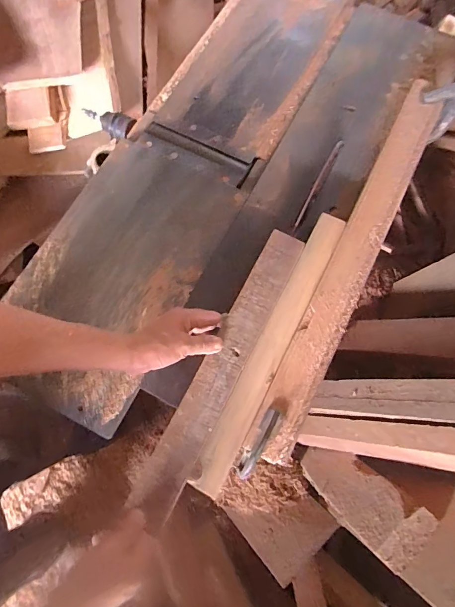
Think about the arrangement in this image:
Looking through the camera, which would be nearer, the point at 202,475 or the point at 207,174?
the point at 202,475

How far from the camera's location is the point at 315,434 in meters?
0.818

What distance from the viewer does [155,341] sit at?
474 mm

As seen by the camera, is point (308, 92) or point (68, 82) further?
point (68, 82)

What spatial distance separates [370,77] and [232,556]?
1.147 metres

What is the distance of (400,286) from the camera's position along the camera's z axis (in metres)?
1.135

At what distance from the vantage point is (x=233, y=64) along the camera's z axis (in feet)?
2.470

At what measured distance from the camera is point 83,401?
552 mm

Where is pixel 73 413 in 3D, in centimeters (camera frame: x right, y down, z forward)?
(-22.4, 16.0, 55.0)

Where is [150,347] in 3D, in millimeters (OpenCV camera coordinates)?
(-97, 55, 473)

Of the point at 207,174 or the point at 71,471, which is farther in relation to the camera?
the point at 71,471

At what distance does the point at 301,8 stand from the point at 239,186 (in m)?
0.463

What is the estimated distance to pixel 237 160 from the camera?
68.7 cm

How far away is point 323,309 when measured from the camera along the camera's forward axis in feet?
1.851

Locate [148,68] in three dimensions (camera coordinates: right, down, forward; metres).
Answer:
(-0.249, -0.743, 1.195)

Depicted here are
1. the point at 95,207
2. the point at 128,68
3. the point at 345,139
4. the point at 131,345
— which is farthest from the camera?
the point at 128,68

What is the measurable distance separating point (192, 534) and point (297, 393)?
2.471ft

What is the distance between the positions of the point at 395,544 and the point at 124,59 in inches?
54.28

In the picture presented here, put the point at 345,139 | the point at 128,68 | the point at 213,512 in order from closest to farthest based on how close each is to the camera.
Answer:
the point at 345,139 < the point at 213,512 < the point at 128,68

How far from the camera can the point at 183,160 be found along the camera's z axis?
2.267 ft

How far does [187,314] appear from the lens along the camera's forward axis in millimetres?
513

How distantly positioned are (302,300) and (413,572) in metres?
0.450

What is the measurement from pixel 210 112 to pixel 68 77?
56.6 centimetres
